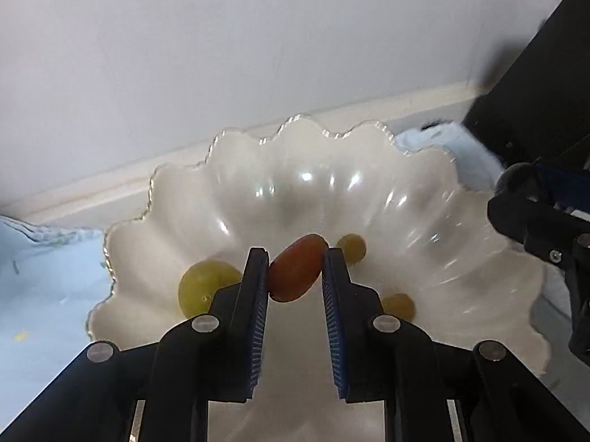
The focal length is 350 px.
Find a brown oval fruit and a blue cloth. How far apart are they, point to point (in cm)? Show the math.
Brown oval fruit: pixel (294, 269), depth ≈ 11.8 cm
Blue cloth: pixel (32, 284), depth ≈ 22.9 cm
Gap across the image ≈ 23.8 cm
Depth gap = 22.9 - 11.8 = 11.1 cm
Distance = √(gap across the image² + depth gap²) = √(23.8² + 11.1²) = 26.3 cm
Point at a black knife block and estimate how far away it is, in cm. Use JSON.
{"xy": [581, 69], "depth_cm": 21.9}
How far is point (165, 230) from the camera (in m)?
0.24
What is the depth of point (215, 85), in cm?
25.9
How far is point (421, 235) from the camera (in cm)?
26.1
